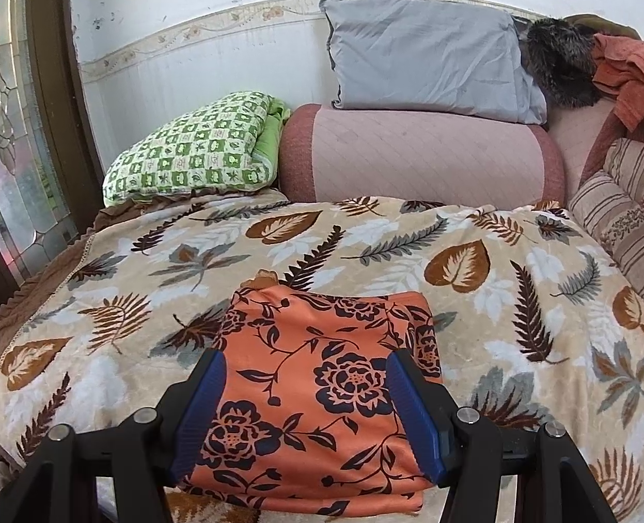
**Question:** Distance of the point at <546, 389> relative to the leaf-patterned beige blanket at <504, 297>?
a. 18.1 cm b. 34.1 cm c. 9.7 cm
**Answer:** a. 18.1 cm

**Question:** Let me know the depth of the leaf-patterned beige blanket at <504, 297>.
a. 25.2 cm b. 44.4 cm
**Answer:** b. 44.4 cm

**Question:** Depth ordering question: the point at <352, 186> in front of the point at <240, 291> relative to the camera?
a. No b. Yes
**Answer:** a. No

